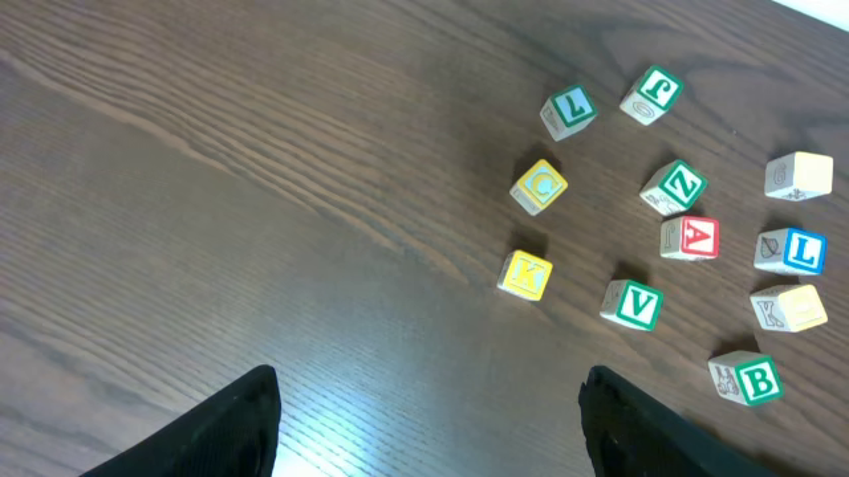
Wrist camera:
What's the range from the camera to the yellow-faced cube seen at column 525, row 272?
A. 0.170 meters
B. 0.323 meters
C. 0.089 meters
B
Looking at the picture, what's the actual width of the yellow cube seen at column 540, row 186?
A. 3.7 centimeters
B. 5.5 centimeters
A
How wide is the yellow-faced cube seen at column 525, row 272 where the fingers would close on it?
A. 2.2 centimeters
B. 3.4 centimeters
B
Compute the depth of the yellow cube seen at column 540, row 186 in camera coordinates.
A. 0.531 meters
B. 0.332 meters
B
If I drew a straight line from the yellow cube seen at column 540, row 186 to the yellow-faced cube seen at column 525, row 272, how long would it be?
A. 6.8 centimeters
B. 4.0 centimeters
A
